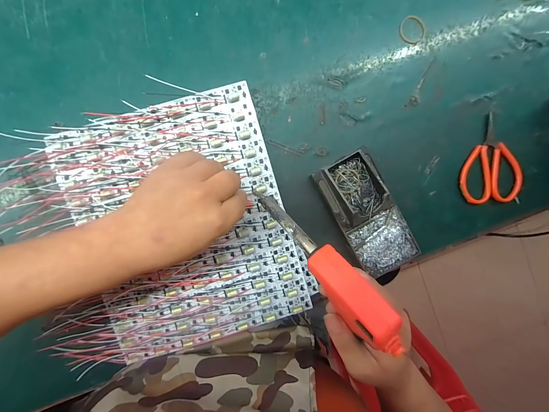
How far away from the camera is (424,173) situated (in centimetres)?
32.7

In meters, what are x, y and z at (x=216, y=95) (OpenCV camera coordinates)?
(-0.068, -0.131, 0.292)

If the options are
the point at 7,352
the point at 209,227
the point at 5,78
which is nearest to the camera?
the point at 209,227

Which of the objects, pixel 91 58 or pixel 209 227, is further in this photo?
pixel 91 58

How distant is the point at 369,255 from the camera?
0.322 m

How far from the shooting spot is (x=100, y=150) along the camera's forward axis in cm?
28.7

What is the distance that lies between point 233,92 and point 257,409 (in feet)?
1.085

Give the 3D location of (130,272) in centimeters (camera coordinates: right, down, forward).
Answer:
(-12.0, 5.6, 20.4)

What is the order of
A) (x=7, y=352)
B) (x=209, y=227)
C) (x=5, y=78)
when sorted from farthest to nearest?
(x=7, y=352), (x=5, y=78), (x=209, y=227)

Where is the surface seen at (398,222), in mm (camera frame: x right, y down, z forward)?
(162, 22, 321)

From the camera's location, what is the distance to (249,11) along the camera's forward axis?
30.6 centimetres

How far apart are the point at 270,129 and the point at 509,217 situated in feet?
1.155

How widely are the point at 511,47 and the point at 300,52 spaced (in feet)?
0.927

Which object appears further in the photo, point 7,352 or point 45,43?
point 7,352

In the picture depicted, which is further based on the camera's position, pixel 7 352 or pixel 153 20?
pixel 7 352

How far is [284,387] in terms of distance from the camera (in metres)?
0.244

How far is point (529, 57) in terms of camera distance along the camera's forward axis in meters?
0.326

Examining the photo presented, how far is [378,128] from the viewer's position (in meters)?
0.320

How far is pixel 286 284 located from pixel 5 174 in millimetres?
365

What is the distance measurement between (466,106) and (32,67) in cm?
55.1

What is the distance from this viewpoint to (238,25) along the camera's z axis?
0.306 metres

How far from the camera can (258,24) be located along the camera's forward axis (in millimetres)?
307

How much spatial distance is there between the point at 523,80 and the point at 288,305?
1.405 ft
